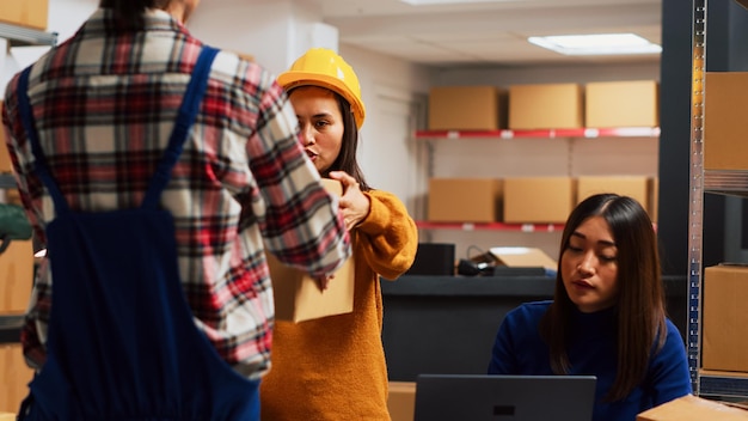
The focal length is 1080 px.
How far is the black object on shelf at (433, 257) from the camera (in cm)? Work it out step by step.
Endpoints: (405, 273), (454, 273)
Real size ≈ 21.2 cm
Size in pixels = 454 - 405 = 49 px
Depth = focal length * real size / size in pixels = 1080 * 21.2 / 49 = 467.3 cm
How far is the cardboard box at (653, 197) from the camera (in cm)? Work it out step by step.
Endpoints: (653, 177), (653, 222)
Real size ≈ 32.7 cm
Size in pixels = 222 - 177 = 45 px
Depth = focal length * real size / size in pixels = 1080 * 32.7 / 45 = 784.8 cm
